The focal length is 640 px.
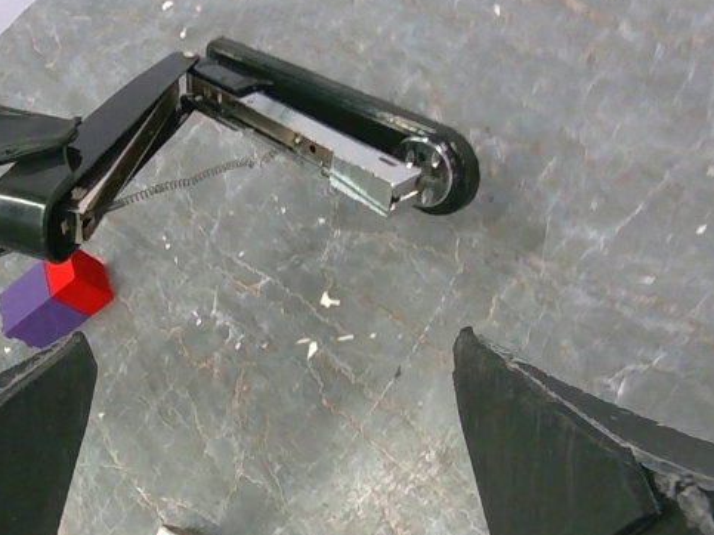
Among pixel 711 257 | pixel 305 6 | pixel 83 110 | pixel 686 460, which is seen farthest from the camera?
pixel 83 110

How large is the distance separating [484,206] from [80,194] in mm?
176

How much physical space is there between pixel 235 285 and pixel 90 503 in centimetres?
13.4

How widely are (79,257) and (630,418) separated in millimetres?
332

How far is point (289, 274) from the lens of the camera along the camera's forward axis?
0.325 meters

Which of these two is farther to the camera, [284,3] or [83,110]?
[83,110]

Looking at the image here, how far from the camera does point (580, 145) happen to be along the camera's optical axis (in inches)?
11.54

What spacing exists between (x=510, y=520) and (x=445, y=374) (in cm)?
15.3

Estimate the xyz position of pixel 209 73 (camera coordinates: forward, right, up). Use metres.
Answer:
(0.283, -0.067, 0.088)

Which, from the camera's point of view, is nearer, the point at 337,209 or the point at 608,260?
the point at 608,260

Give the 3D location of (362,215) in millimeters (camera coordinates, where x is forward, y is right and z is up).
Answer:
(323, 2, 26)

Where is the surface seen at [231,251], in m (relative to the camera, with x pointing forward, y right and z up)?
(0.347, -0.070, 0.009)

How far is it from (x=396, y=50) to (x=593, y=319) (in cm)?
19.0

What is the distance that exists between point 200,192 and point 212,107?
106mm

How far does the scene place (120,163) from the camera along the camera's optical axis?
0.743 feet

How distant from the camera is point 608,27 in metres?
0.315

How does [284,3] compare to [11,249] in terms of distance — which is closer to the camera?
[11,249]

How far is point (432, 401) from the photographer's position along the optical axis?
26.7cm

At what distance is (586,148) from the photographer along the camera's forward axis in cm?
29.2

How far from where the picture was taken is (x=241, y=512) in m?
0.276

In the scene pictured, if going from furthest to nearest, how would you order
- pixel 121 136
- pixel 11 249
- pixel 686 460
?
pixel 121 136 → pixel 11 249 → pixel 686 460

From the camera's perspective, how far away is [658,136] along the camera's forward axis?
11.07 inches

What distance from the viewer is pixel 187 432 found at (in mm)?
306
